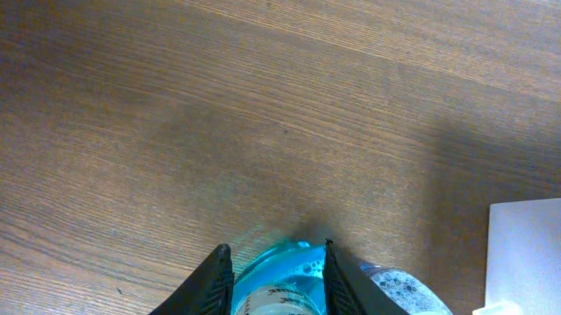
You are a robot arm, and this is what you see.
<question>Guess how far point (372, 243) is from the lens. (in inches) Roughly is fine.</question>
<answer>10 in, roughly.</answer>
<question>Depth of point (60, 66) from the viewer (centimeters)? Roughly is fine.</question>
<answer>Estimated at 28 cm.</answer>
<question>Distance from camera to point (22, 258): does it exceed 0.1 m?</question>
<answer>yep</answer>
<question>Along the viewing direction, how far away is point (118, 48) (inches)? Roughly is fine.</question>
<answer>Its depth is about 11 in.</answer>
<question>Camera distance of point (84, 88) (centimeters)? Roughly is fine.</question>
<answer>It's roughly 27 cm from the lens.</answer>
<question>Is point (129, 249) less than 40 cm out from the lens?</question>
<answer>yep</answer>
